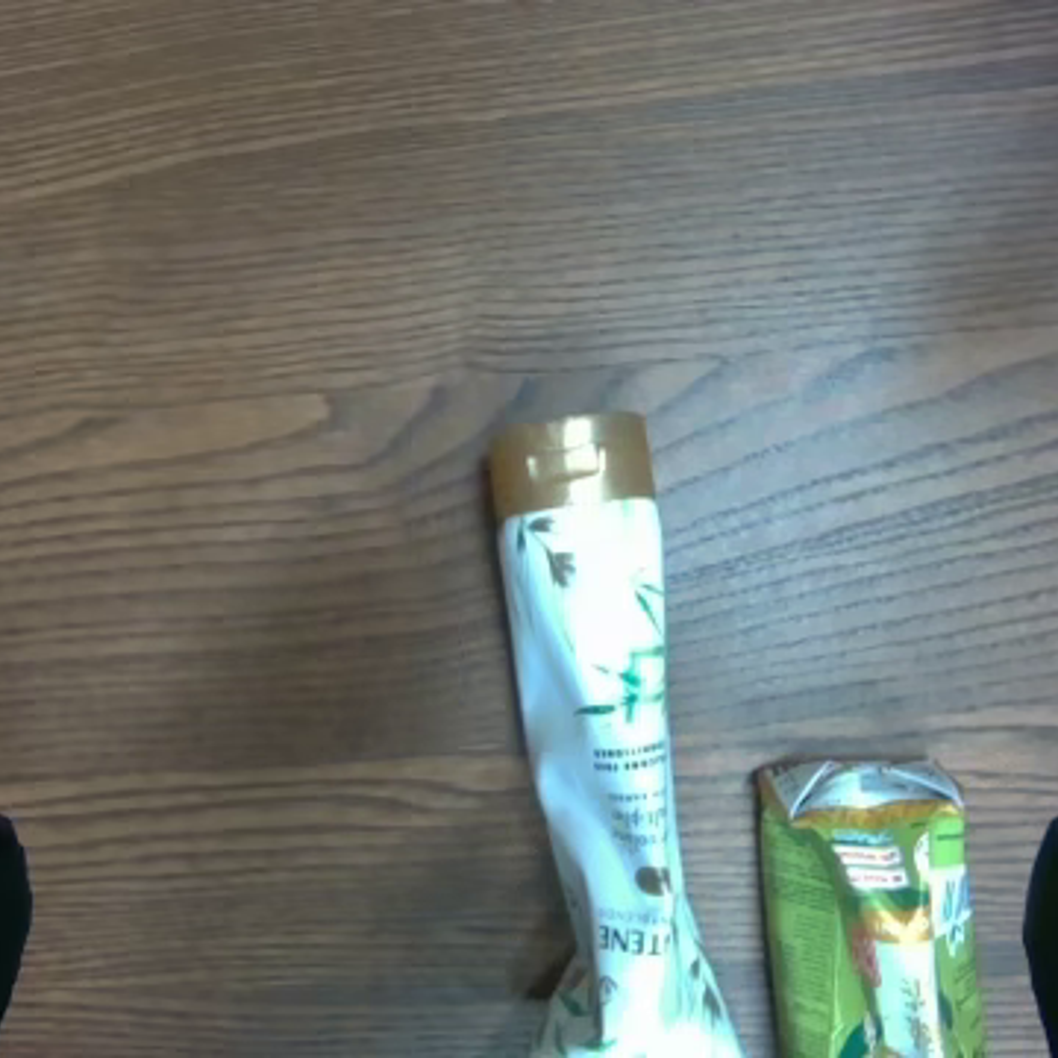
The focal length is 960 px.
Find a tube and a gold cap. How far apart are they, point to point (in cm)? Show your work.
Tube: pixel (639, 1003), depth: about 24.8 cm
Gold cap: pixel (574, 459), depth: about 26.8 cm
Difference across the image: about 14.4 cm
Depth difference = 26.8 - 24.8 = 2.0 cm
Straight-line distance = sqrt(difference across the image^2 + depth difference^2) = sqrt(14.4^2 + 2.0^2) = 14.5 cm
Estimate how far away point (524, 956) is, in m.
0.305
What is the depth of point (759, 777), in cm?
29.6
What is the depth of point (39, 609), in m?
0.324
